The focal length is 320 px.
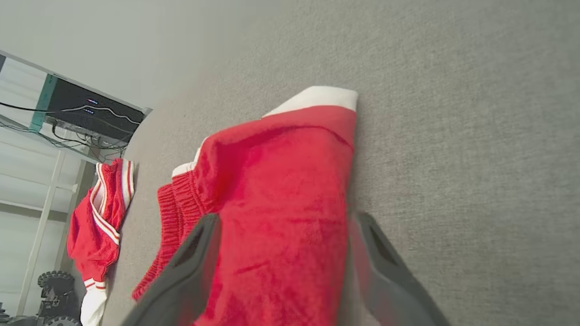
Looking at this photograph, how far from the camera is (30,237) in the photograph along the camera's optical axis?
223.3 cm

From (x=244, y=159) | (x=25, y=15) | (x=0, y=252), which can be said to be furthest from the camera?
(x=0, y=252)

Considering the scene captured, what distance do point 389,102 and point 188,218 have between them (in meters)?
0.154

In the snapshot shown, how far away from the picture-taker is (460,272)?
0.140m

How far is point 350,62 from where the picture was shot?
0.239m

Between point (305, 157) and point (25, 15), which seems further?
point (25, 15)

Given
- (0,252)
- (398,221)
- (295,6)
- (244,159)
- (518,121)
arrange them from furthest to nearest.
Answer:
(0,252) → (295,6) → (244,159) → (398,221) → (518,121)

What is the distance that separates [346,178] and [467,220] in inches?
2.50

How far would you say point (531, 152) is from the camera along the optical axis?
13.7 centimetres

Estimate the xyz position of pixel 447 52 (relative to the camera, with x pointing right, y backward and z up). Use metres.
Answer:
(0.089, -0.184, 0.062)

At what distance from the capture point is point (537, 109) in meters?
0.141

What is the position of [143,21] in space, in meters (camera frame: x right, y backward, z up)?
(-0.335, -0.724, 0.323)

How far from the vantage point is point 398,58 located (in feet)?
0.680

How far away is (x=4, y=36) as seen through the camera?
2.513 feet

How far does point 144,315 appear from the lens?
67 millimetres

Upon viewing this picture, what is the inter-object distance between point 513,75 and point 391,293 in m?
0.133

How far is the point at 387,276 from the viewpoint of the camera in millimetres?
80

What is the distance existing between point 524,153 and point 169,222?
22.4 cm

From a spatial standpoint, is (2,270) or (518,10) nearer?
(518,10)

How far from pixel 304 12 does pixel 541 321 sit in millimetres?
303

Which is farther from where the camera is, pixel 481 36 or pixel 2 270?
pixel 2 270

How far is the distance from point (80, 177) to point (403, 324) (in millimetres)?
2865

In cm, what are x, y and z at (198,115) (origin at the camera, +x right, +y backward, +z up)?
(-12.1, -41.9, 6.1)
